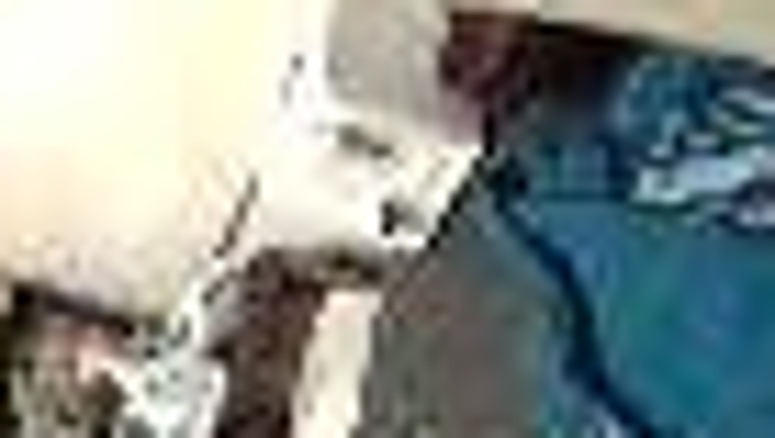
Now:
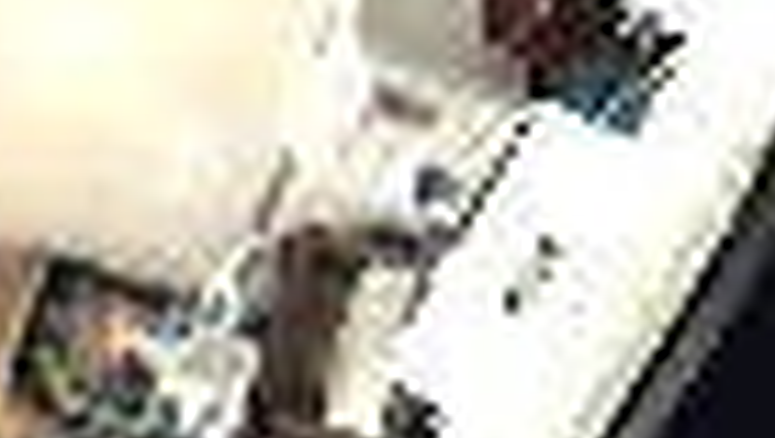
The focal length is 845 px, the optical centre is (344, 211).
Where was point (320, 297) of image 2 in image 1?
[286, 319]
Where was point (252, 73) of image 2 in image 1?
[217, 103]
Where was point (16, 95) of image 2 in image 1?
out of view
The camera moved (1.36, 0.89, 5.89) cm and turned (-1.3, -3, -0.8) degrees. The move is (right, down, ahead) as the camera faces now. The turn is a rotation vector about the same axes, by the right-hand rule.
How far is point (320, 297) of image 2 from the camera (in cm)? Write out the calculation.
In image 1: (286, 319)
Lens distortion: small
Corrected for the turn = (286, 319) rotated by (1.3, 3, 0.8) degrees = (329, 299)
Disparity in x = 329 - 320 = 9 px, too small to triangulate
Estimated depth ~ 160.5 cm
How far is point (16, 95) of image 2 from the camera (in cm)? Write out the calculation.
In image 1: out of view, so can't triangulate
Estimated depth ~ 172.2 cm
